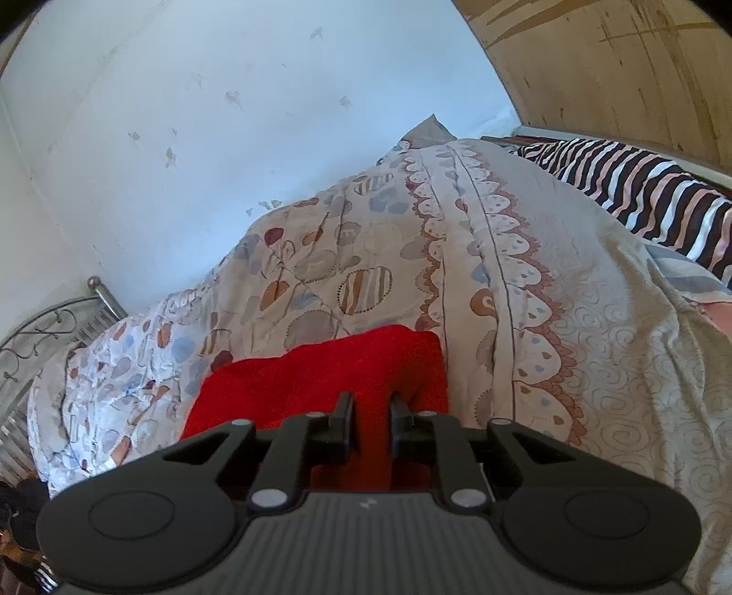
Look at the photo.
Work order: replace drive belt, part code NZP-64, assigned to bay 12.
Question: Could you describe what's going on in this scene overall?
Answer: A black two-fingered gripper is working over a bed covered with patterned bedding, with a piece of red cloth at its fingers. A black-and-white striped item lies on the right, and a metal frame with curled details is visible on the left. A pale, bluish wall rises behind the bed.

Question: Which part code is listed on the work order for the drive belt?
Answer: The part code listed is NZP-64.

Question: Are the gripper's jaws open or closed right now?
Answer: Mostly closed, pinching fabric

Question: How far is the spot at 127,172 to the zebra-striped pillow located at 649,192?
Answer: 1947 mm

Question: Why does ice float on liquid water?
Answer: Ice floats because it is less dense than liquid water.

Question: Which is nearer to us in this shot, the zebra-striped pillow located at 649,192 or the spot at 321,127?
Answer: the zebra-striped pillow located at 649,192

Question: How far does the spot at 131,260 lie from the point of view of this shot?
Answer: 1539 mm

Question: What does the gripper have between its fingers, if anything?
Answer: A red cloth

